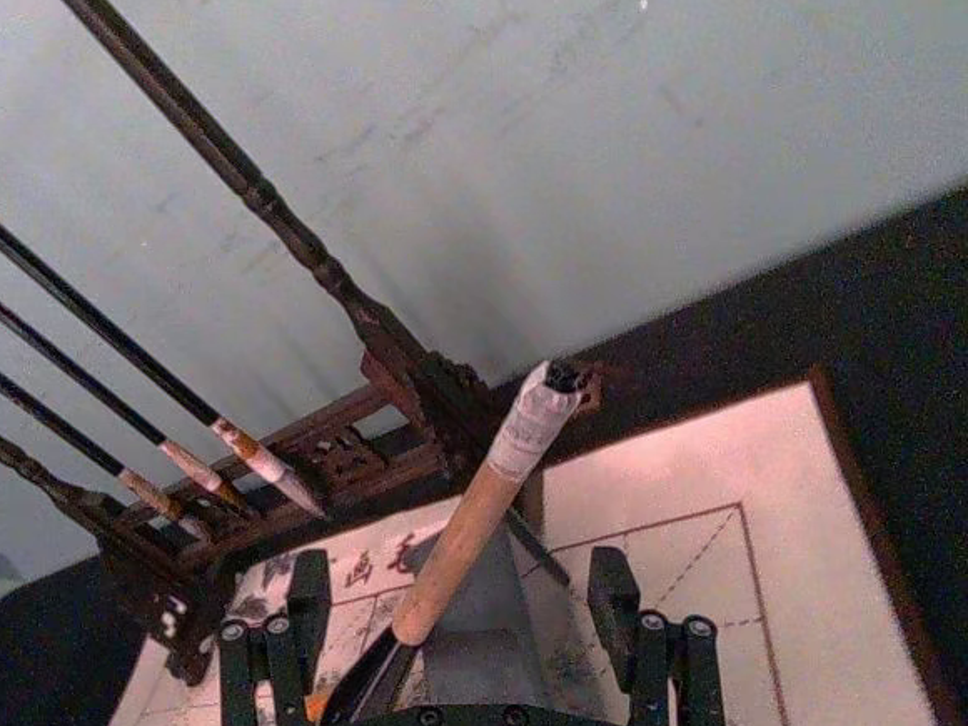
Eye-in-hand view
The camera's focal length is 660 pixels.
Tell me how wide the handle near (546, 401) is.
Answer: 0.013m.
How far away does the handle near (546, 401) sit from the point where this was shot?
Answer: 0.172m.
